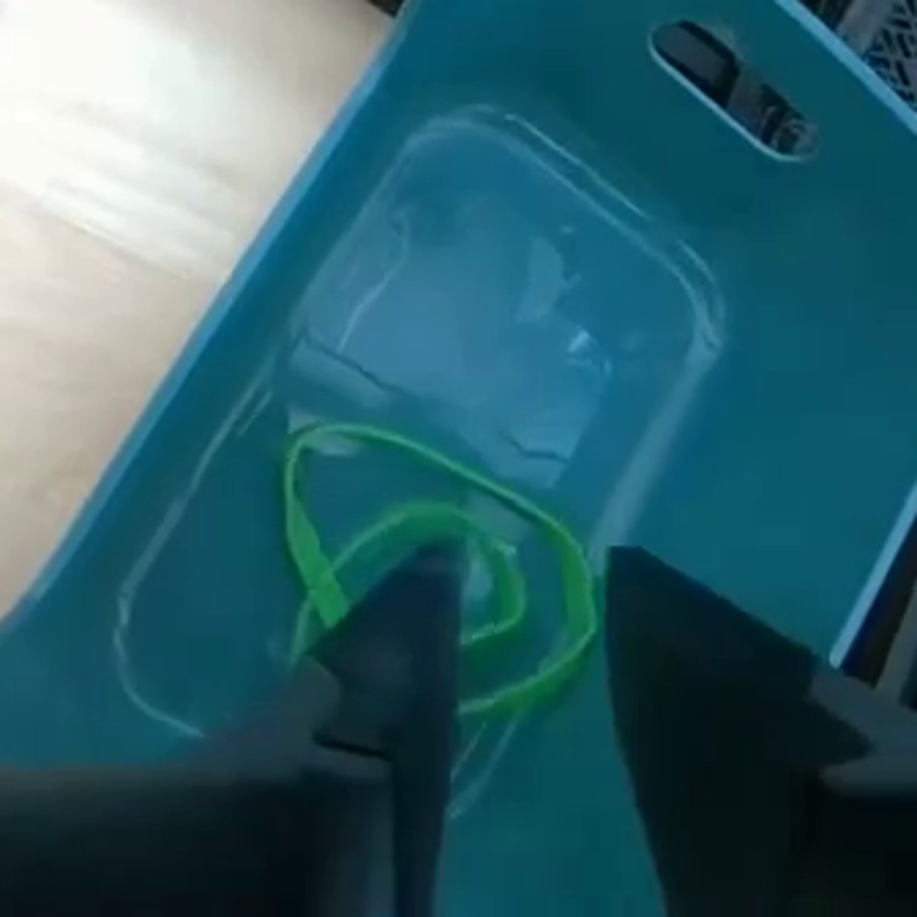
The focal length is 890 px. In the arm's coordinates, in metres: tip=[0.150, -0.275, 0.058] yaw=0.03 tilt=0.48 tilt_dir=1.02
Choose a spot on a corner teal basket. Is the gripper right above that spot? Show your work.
Corner teal basket: pixel (653, 315)
Spot straight below the gripper: (425, 537)
Error right in the picture ≈ 0.047 m
Error up in the picture ≈ 0.045 m
Picture right, in the arm's axes = (cos(yaw), sin(yaw)) = (cos(0.03), sin(0.03)) = (1.000, 0.030)
Picture up, in the arm's axes = (-sin(yaw), cos(yaw)) = (-0.030, 1.000)
Move = error right * picture right + error up * picture up = 0.047 * (1.000, 0.030) + 0.045 * (-0.030, 1.000) = (0.046, 0.046) m
Goal = tip + move = (0.150, -0.275) + (0.046, 0.046) = (0.196, -0.229) m
Length of the move = sqrt(0.046^2 + 0.046^2) = 0.065 m
Lined up (within 0.02 m)? 0.065 >= 0.02, so no
